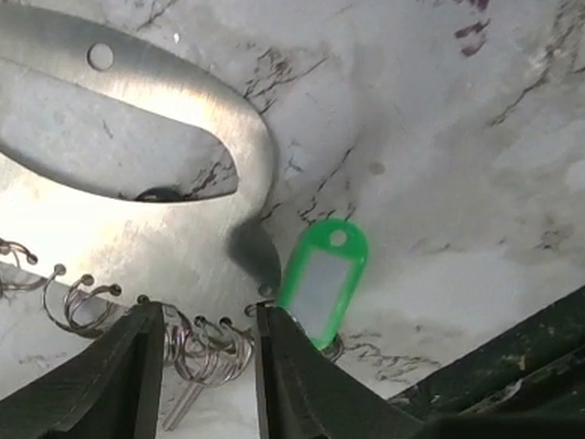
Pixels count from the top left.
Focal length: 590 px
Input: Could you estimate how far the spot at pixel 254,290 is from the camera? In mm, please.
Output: Roughly 198 millimetres from the viewpoint.
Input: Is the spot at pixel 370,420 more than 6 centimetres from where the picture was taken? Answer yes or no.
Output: yes
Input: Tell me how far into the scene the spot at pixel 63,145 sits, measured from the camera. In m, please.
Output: It's about 0.185 metres away.
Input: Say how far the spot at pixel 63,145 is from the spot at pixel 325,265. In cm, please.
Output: Close to 9.3 centimetres.
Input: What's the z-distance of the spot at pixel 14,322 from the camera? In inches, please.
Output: The camera is 8.2 inches from the spot at pixel 14,322.
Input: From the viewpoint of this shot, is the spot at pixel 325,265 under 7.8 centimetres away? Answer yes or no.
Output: no
